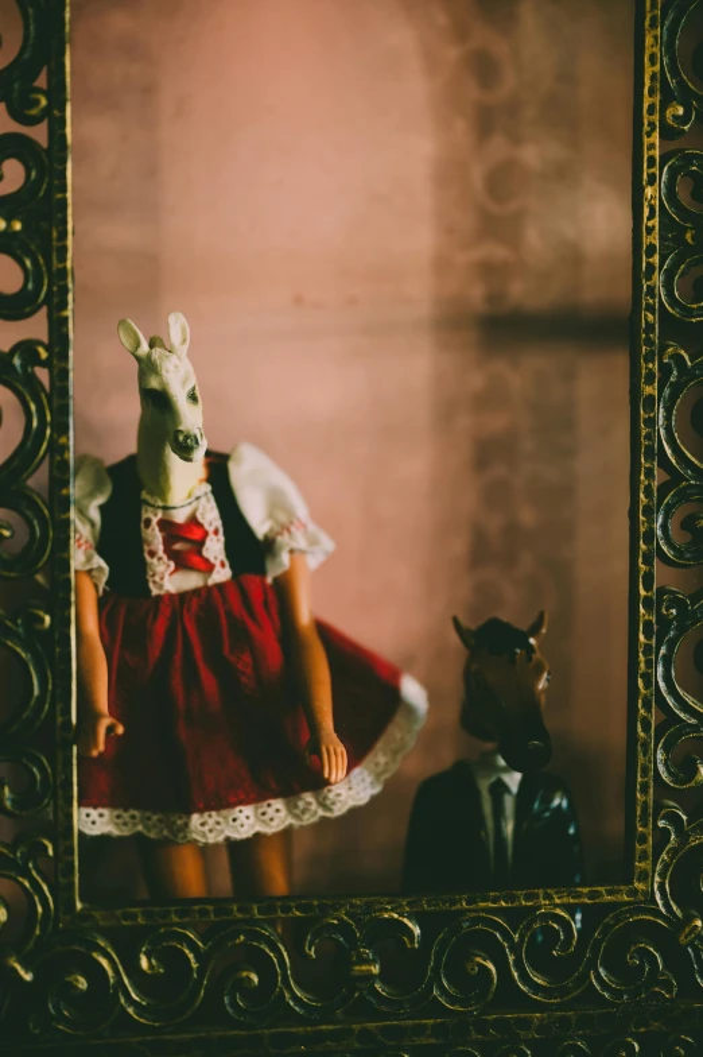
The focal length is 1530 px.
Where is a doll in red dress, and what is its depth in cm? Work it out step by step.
Pixel: (213, 649)
Edges: (128, 321), (265, 891)
Size in the image = √((265 - 128)² + (891 - 321)²) = 586 px
Actual size ≈ 18.0 cm
Depth = focal length × actual size / size in the image = 1530 × 18.0 / 586 = 47.0 cm
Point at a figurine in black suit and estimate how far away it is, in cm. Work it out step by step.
Pixel: (500, 785)
Edges: (486, 890), (513, 626)
Size in the image = √((513 - 486)² + (890 - 626)²) = 265 px
Actual size ≈ 8.3 cm
Depth = focal length × actual size / size in the image = 1530 × 8.3 / 265 = 47.9 cm
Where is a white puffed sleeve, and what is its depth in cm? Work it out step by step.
Pixel: (275, 510)
Edges: (236, 448), (311, 568)
Size in the image = √((311 - 236)² + (568 - 448)²) = 142 px
Actual size ≈ 4.4 cm
Depth = focal length × actual size / size in the image = 1530 × 4.4 / 142 = 47.4 cm
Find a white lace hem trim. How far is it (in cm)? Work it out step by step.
Pixel: (283, 805)
Edges: (84, 832), (410, 748)
Size in the image = √((410 - 84)² + (832 - 748)²) = 337 px
Actual size ≈ 10.4 cm
Depth = focal length × actual size / size in the image = 1530 × 10.4 / 337 = 47.2 cm
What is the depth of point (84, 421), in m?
0.469
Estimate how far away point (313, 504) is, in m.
0.483
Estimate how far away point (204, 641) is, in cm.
46.9
